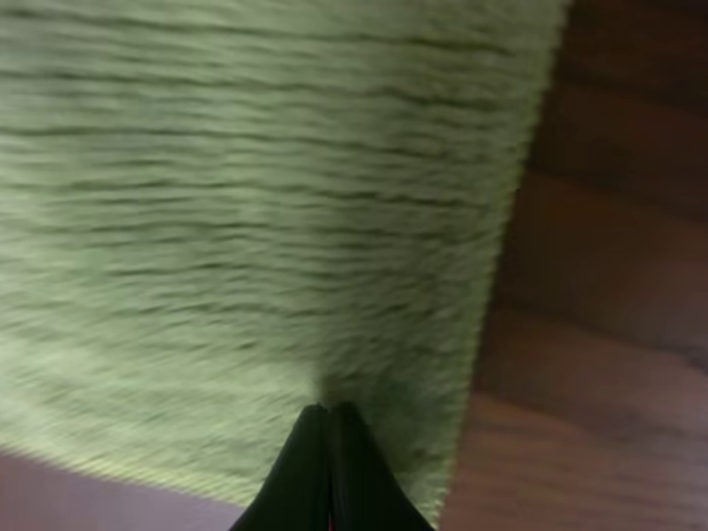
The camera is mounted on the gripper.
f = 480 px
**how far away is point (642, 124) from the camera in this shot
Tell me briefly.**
From the viewpoint of this photo, point (642, 124) is 3.0 in away.

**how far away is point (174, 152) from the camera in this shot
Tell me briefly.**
From the viewpoint of this photo, point (174, 152) is 3.1 in away.

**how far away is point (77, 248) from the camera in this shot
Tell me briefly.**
From the viewpoint of this photo, point (77, 248) is 3.4 in away.

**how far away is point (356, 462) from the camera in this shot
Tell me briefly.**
From the viewpoint of this photo, point (356, 462) is 2.7 in away.

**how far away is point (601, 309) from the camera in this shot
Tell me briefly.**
From the viewpoint of this photo, point (601, 309) is 3.6 in away.

